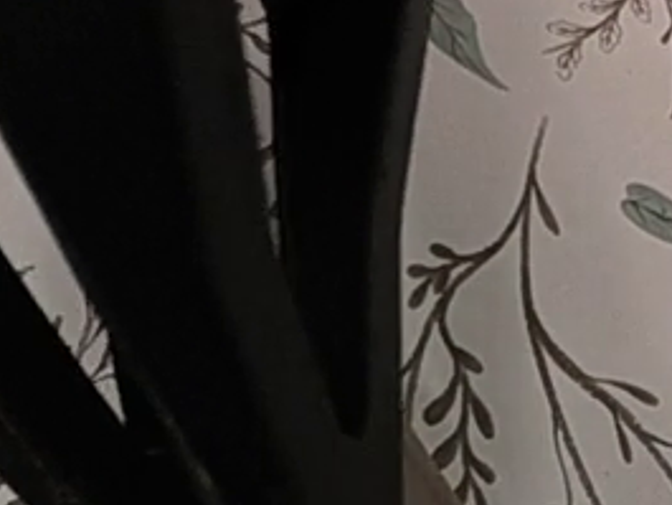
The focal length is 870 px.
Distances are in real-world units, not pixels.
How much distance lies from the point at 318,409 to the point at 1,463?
26 millimetres

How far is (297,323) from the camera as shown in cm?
6.1

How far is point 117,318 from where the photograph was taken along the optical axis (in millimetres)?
54

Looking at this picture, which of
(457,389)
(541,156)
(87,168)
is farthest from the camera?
(541,156)

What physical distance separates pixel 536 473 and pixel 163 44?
10.3 centimetres

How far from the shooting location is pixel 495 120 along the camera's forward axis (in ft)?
0.531

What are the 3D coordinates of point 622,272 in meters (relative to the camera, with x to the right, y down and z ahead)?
(0.051, 0.003, 0.147)

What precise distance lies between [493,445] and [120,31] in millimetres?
102

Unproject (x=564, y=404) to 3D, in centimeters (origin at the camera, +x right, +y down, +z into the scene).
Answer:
(3.7, 2.5, 13.5)

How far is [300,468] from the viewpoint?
0.061m

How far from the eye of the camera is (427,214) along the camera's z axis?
0.496 feet

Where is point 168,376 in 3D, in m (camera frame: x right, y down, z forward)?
(-0.011, 0.008, 0.056)

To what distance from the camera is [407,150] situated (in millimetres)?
85

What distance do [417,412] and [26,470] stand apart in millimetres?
80

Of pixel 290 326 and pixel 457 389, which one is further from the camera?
pixel 457 389

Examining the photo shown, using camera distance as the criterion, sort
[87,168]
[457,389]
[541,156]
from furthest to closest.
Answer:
[541,156], [457,389], [87,168]

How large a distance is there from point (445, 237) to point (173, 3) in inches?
4.21

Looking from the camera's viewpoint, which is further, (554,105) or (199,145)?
(554,105)

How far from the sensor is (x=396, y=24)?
0.085 m

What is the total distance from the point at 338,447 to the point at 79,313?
0.087 m

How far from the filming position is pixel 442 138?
6.28 inches

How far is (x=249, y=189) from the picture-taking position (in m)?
0.055
